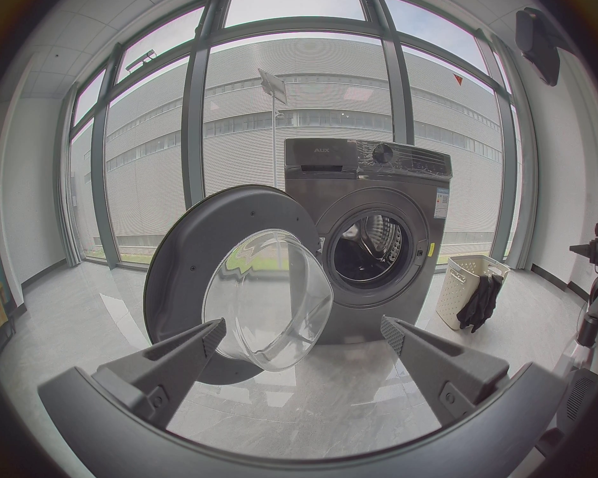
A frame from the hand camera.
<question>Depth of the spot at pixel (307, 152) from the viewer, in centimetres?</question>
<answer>~44.3 centimetres.</answer>
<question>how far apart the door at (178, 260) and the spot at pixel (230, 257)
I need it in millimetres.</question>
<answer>~82 millimetres.</answer>
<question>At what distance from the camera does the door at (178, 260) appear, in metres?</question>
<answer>~0.189 metres.</answer>
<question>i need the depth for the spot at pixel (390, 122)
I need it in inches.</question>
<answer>~36.8 inches.</answer>
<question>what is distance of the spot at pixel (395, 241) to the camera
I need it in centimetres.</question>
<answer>~58.4 centimetres.</answer>
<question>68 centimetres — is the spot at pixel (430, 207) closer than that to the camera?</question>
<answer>Yes.</answer>
